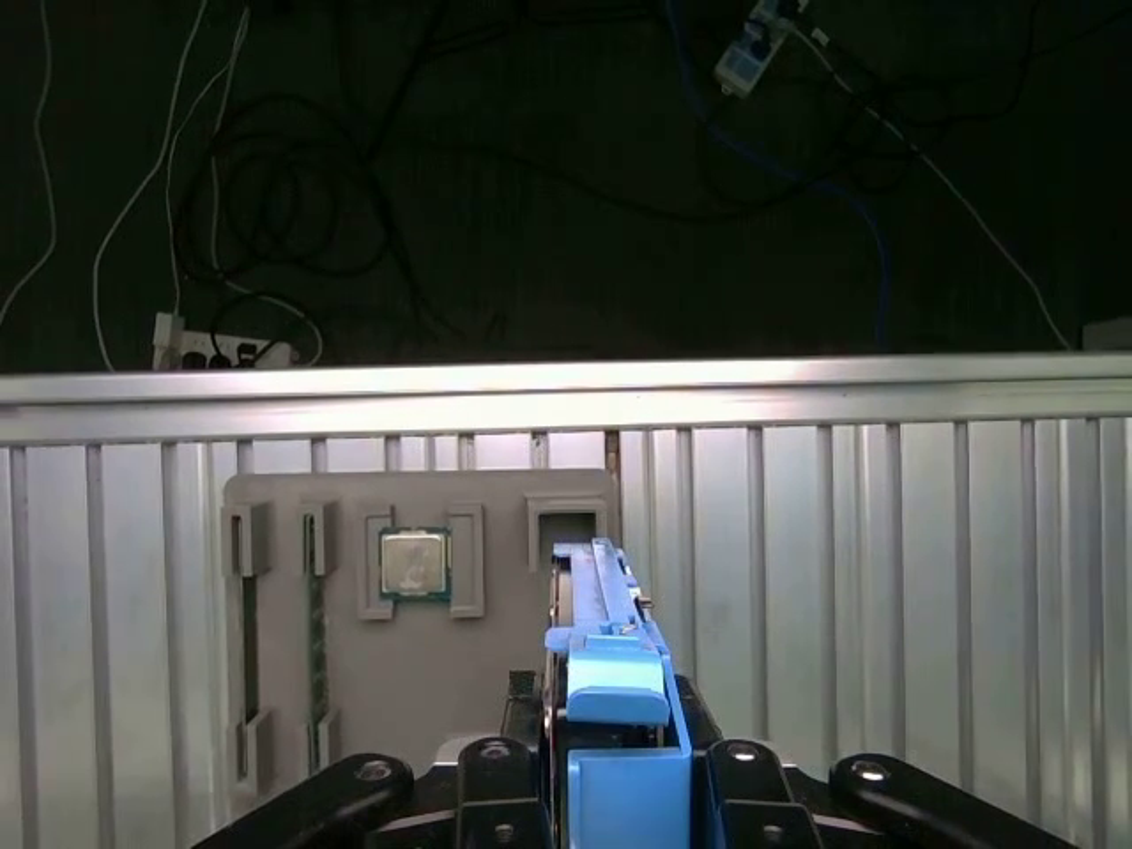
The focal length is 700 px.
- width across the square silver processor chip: 0.036 m
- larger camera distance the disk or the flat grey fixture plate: the flat grey fixture plate
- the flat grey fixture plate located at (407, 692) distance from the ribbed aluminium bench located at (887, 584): 0.273 m
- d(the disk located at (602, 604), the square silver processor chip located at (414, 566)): 0.212 m
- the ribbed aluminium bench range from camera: 0.396 m
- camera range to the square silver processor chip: 0.360 m
